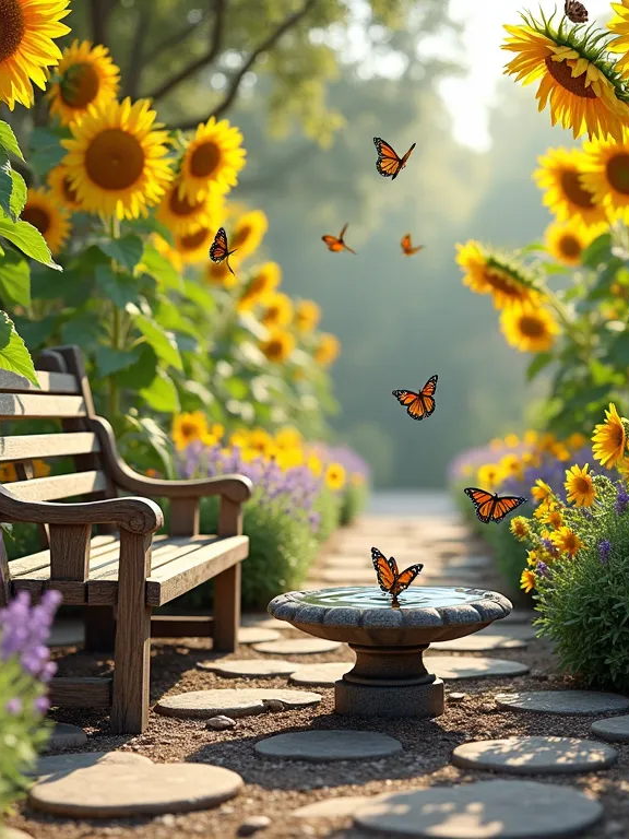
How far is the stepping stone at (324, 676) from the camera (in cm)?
439.8
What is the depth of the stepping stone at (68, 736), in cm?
339.6
